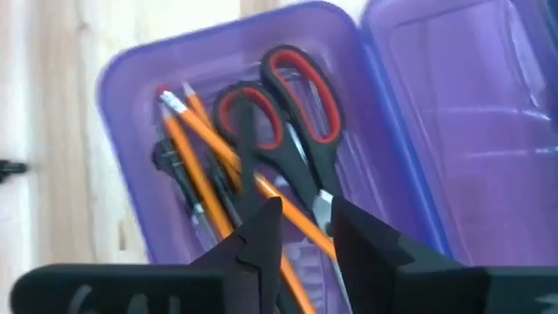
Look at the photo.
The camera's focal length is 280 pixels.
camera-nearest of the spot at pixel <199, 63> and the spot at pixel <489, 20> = The spot at pixel <199, 63>
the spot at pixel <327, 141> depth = 0.171 m
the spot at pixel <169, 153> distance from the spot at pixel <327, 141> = 0.091 m
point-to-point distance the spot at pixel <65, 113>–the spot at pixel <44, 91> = 0.018 m
